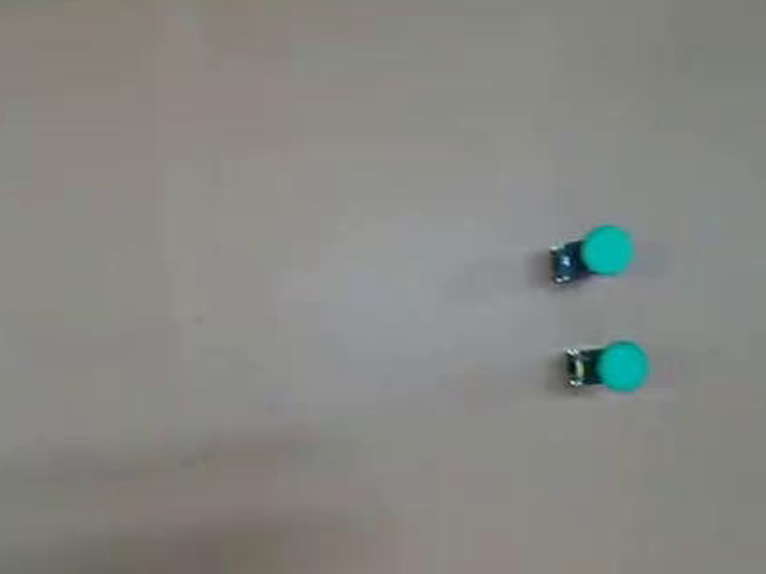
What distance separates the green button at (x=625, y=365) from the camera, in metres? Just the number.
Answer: 0.524
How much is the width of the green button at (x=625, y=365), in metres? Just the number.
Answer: 0.039
